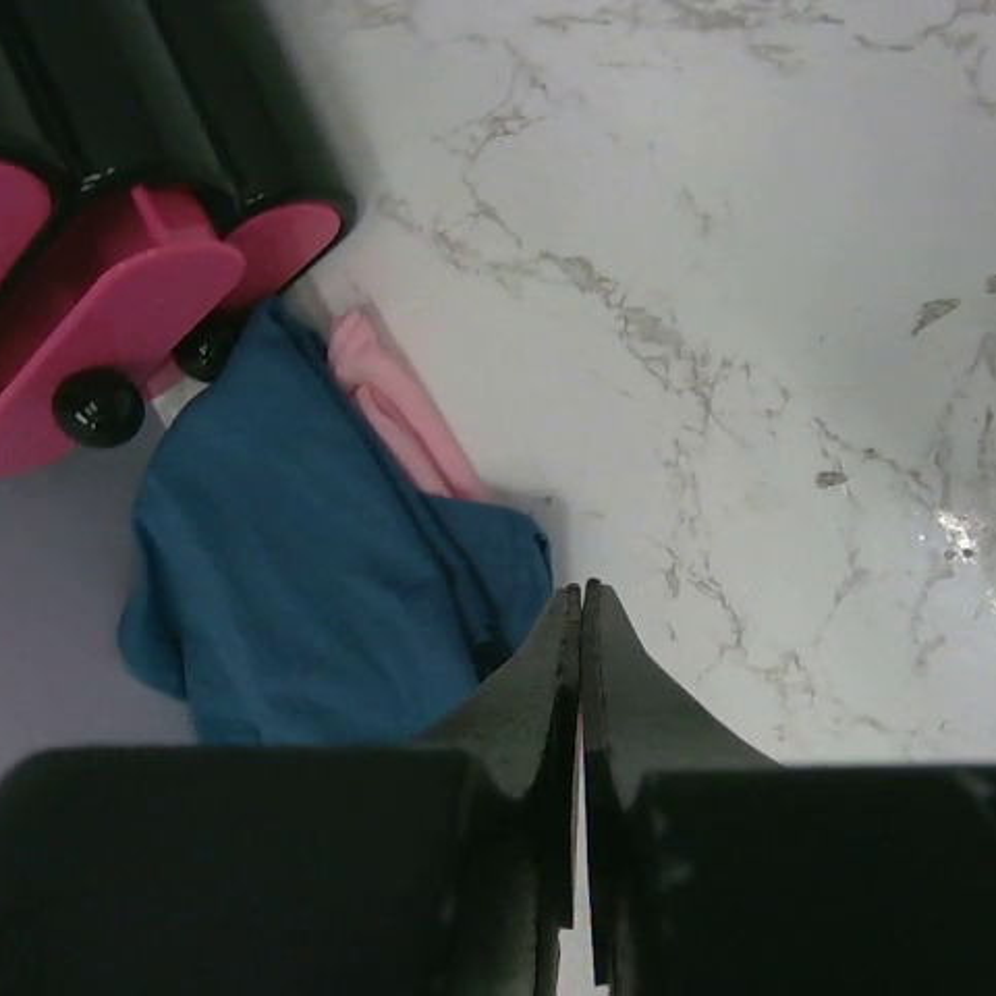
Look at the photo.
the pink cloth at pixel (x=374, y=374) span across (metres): 0.026
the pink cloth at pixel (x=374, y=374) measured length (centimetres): 9.2
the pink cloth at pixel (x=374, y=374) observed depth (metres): 0.345
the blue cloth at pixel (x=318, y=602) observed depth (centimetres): 36.2
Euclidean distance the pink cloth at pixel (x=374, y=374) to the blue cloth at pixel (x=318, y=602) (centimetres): 10.5
